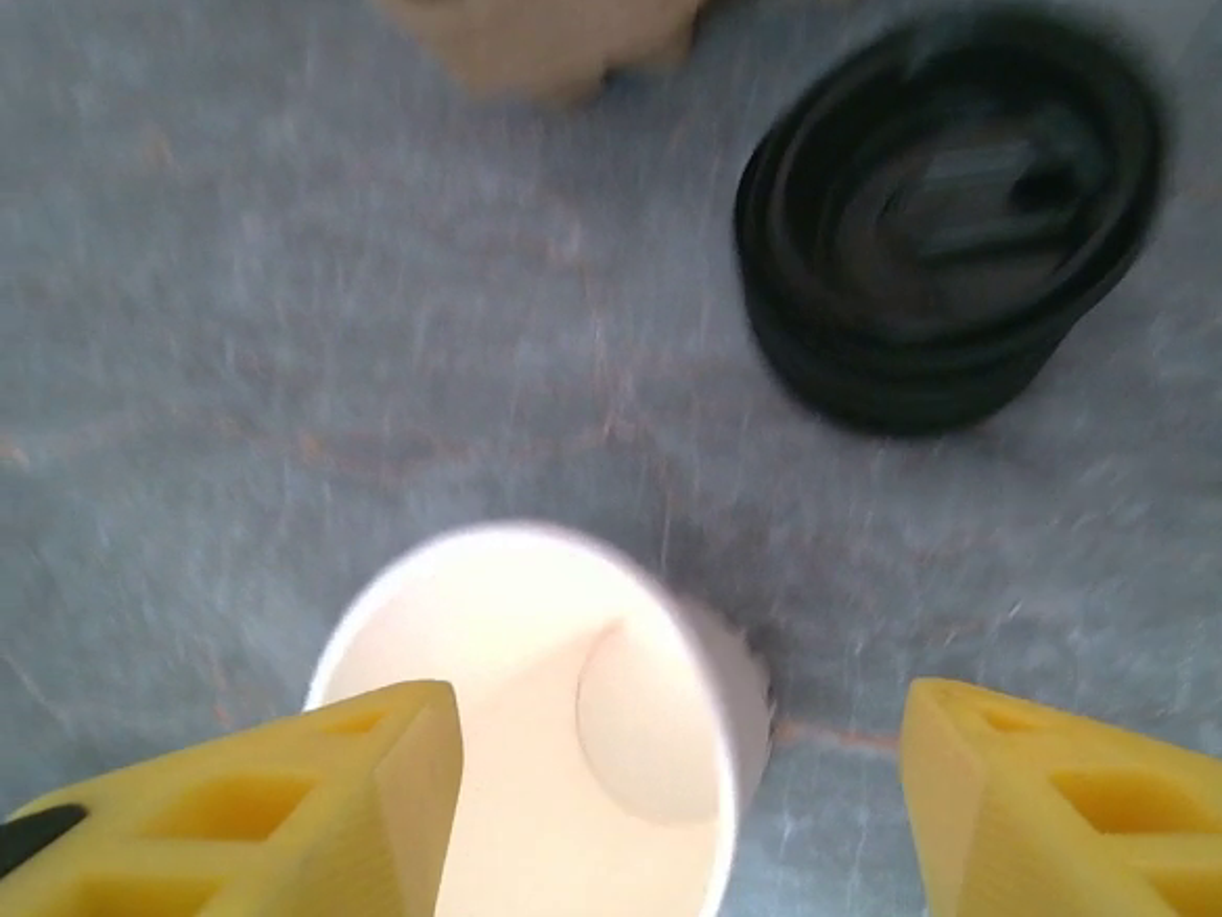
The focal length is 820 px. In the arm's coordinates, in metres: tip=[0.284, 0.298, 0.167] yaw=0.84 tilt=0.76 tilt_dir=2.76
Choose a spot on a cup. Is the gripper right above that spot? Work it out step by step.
Cup: at (545, 729)
Spot straight below the gripper: (847, 657)
Error right in the image ≈ -0.087 m
Error up in the image ≈ -0.020 m
Image right, in the arm's axes = (cos(yaw), sin(yaw)) = (cos(0.84), sin(0.84)) = (0.667, 0.745)
Image up, in the arm's axes = (-sin(yaw), cos(yaw)) = (-0.745, 0.667)
Move = error right * image right + error up * image up = -0.087 * (0.667, 0.745) + (-0.020) * (-0.745, 0.667) = (-0.043, -0.078) m
Goal = tip + move = (0.284, 0.298) + (-0.043, -0.078) = (0.241, 0.220) m
Distance to move = sqrt((-0.043)^2 + (-0.078)^2) = 0.089 m
Lined up (within 0.02 m)? 0.089 >= 0.02, so no
